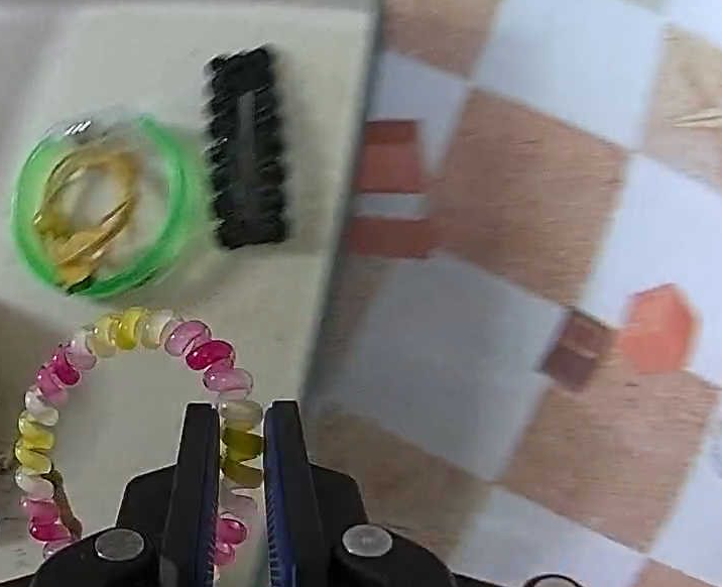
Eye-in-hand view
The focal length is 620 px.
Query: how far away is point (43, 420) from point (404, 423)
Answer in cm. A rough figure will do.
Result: about 12 centimeters
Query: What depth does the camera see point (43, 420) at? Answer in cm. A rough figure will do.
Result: about 13 centimeters
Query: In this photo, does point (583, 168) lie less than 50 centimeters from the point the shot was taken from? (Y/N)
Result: Y
